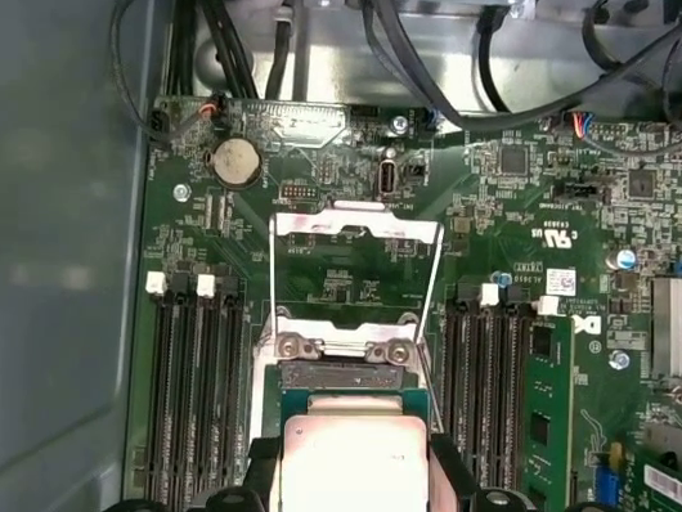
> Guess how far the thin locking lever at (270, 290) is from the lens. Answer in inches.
8.4
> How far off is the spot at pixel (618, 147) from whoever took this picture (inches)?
9.1
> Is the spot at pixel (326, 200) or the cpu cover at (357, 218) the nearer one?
cpu cover at (357, 218)
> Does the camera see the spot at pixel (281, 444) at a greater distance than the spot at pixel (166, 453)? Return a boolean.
false
